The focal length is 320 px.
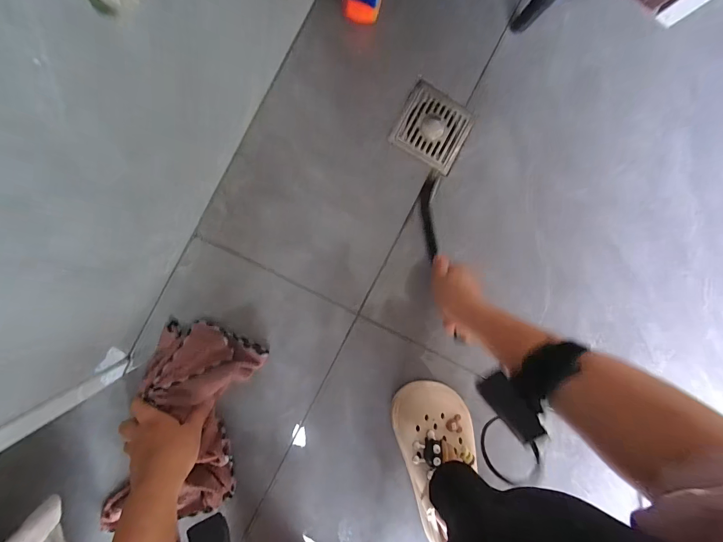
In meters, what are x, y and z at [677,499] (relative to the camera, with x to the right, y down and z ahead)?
(0.180, 0.130, 0.183)

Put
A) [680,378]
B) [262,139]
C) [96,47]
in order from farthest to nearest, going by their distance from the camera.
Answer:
[680,378] → [262,139] → [96,47]

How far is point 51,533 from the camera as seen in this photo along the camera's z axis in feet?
1.14

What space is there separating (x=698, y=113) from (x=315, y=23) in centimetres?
59.5

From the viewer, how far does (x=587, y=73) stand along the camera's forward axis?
0.49 meters

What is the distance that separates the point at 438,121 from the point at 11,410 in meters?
0.54

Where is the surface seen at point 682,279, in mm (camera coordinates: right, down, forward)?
(520, 15, 522)

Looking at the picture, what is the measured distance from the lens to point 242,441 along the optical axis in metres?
0.44

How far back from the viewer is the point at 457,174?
464 millimetres

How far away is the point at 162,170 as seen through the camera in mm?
279

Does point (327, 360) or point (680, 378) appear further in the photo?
point (680, 378)

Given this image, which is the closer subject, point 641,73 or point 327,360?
point 327,360

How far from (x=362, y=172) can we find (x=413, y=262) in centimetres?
14.3

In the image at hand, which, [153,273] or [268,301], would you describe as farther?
[268,301]

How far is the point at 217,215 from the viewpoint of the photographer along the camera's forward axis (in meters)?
0.42

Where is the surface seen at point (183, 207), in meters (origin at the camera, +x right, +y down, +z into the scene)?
(-0.194, -0.070, 0.352)

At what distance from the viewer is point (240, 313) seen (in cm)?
43.7

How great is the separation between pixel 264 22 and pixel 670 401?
0.47 m

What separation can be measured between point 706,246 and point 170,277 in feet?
2.68

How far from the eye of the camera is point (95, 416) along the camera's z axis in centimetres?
42.5

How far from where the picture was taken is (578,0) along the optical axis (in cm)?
47.2

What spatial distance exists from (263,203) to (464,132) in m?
0.30

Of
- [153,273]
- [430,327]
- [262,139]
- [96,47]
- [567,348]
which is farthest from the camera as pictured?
[430,327]
